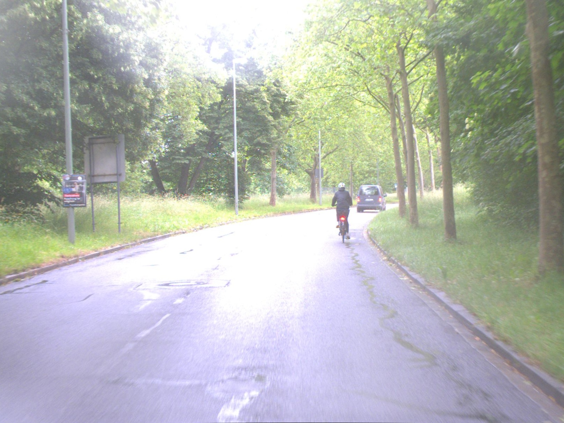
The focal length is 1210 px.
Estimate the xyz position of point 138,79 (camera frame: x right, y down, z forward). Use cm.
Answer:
(-449, -409, 3772)

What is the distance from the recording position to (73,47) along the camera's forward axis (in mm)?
36475

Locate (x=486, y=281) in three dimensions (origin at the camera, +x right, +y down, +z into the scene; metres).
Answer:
(2.98, 1.01, 17.51)

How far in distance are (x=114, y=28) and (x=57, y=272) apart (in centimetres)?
1404

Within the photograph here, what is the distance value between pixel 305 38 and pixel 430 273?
2464cm

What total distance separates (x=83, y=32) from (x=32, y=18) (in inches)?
65.8

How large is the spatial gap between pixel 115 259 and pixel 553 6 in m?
15.4

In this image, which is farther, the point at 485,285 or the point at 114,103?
the point at 114,103

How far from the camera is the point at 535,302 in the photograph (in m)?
13.5

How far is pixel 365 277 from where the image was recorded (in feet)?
71.1

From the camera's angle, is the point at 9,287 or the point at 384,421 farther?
the point at 9,287

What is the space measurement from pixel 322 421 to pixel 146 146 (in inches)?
1260

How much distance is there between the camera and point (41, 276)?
2305 centimetres

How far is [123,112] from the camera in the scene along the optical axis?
123ft

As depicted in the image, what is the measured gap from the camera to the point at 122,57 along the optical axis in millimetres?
37584

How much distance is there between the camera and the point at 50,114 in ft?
119

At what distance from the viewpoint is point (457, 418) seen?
8.39 metres

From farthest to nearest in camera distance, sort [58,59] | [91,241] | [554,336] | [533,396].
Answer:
1. [58,59]
2. [91,241]
3. [554,336]
4. [533,396]

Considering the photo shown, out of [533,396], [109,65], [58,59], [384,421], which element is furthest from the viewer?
[109,65]

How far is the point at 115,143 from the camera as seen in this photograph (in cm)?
3863

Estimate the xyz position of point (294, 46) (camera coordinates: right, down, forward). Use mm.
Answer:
(415, -5531, 40822)

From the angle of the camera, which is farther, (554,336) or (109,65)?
(109,65)

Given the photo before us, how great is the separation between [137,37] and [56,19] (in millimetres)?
2643
